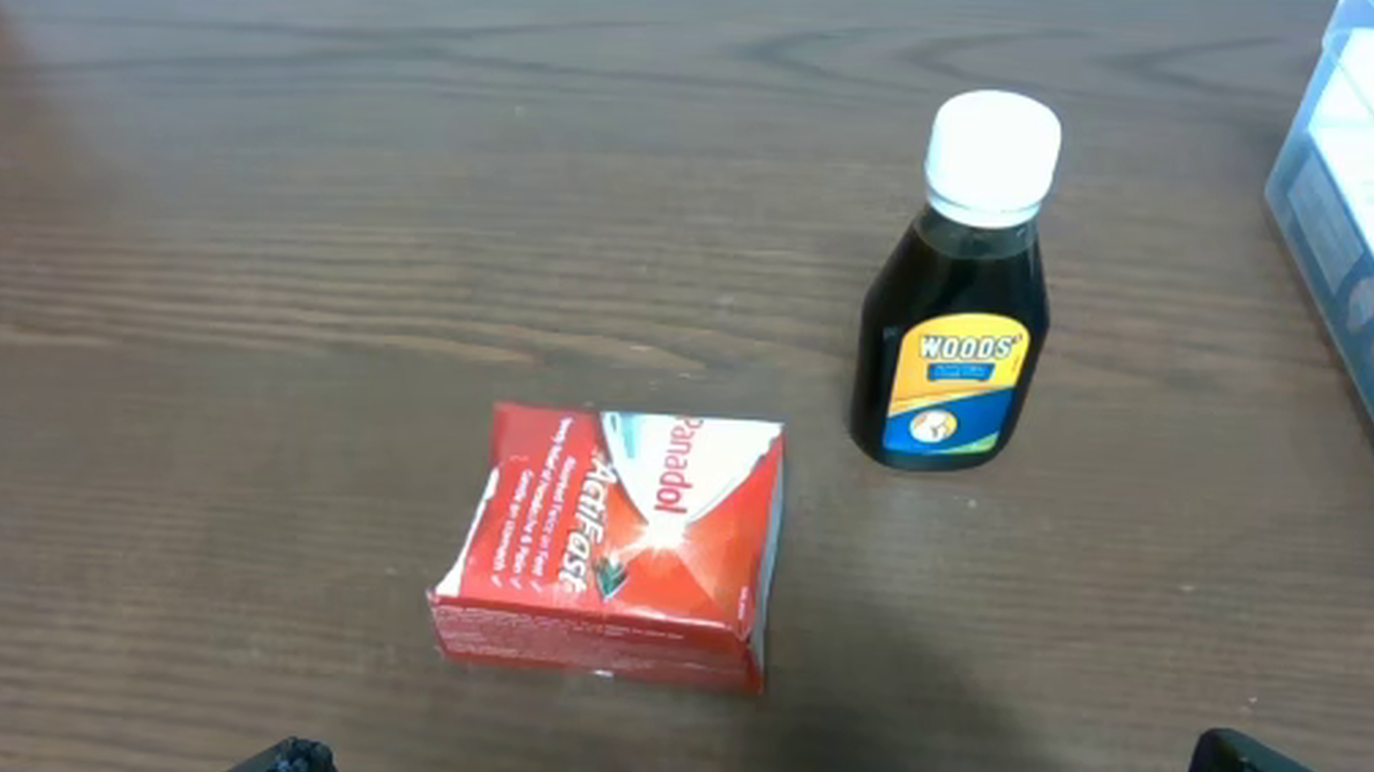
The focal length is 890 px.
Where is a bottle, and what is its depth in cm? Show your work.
Position in the image: (955, 315)
Opposite edges: (905, 468), (1029, 98)
Apparent size = √((1029 - 905)² + (468 - 98)²) = 390 px
Physical size ≈ 11.2 cm
Depth = focal length × physical size / apparent size = 890 × 11.2 / 390 = 25.6 cm
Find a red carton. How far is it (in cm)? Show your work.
Position in the image: (609, 576)
Opposite edges: (472, 526), (773, 559)
Apparent size = √((773 - 472)² + (559 - 526)²) = 303 px
Physical size ≈ 7.7 cm
Depth = focal length × physical size / apparent size = 890 × 7.7 / 303 = 22.6 cm
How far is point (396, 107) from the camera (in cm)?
44.2
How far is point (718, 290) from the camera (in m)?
0.344
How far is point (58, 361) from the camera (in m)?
0.322
